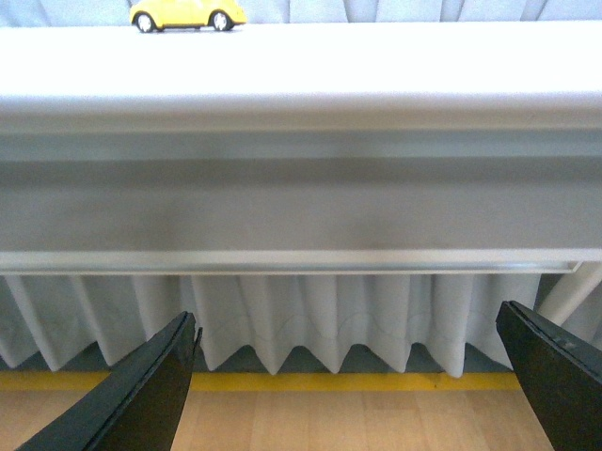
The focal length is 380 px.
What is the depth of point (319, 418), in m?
0.76
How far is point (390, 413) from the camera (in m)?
0.76
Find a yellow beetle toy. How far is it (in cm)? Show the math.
Position in the image: (186, 14)
Opposite edges: (129, 16), (245, 16)
Apparent size = 245 - 129 = 116 px
True size: about 14.3 cm
Depth = focal length * true size / apparent size = 380 * 14.3 / 116 = 46.8 cm
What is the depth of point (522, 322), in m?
0.09
